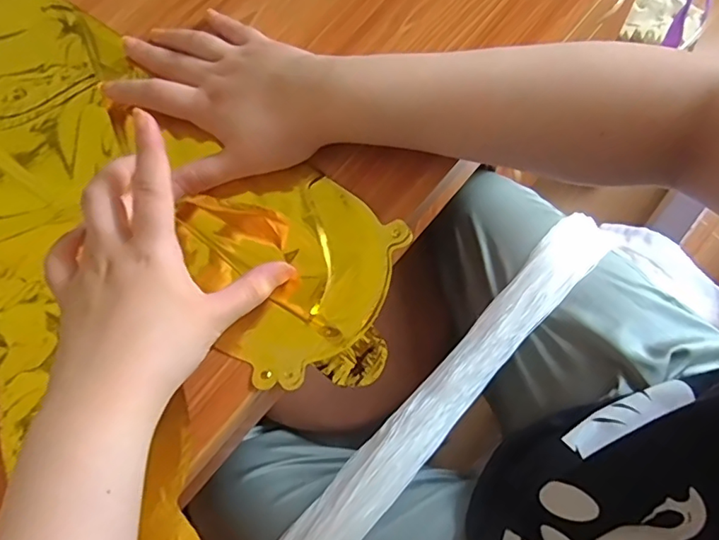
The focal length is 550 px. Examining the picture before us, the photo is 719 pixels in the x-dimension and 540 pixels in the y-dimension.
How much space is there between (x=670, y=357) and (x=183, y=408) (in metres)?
0.40

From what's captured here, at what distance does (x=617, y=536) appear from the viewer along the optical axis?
0.33m

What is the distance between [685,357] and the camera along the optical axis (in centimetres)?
47.4

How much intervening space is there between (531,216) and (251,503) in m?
0.40

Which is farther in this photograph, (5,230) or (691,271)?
(691,271)

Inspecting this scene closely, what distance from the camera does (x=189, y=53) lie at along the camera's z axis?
392mm

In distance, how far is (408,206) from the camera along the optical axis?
1.237ft

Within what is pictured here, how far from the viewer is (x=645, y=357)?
1.555 feet

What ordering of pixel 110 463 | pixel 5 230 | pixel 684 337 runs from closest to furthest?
1. pixel 110 463
2. pixel 5 230
3. pixel 684 337

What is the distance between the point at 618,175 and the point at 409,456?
12.48 inches

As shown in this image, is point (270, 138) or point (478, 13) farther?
point (478, 13)

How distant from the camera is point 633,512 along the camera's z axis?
1.138 feet

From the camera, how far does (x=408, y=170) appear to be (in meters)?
0.36

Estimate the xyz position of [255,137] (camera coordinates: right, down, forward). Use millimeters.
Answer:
(-65, -85, 358)

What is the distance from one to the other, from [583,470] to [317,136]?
293 millimetres

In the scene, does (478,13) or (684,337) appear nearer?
(478,13)

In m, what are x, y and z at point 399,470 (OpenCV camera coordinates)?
(0.039, 0.182, 0.517)

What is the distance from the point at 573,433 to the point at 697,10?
835 mm

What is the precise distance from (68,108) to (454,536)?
18.54 inches

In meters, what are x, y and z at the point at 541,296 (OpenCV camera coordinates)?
(0.180, 0.025, 0.523)

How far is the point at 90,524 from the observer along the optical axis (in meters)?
0.27

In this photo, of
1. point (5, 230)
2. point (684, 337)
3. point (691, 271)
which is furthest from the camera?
point (691, 271)

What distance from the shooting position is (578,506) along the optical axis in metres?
0.38
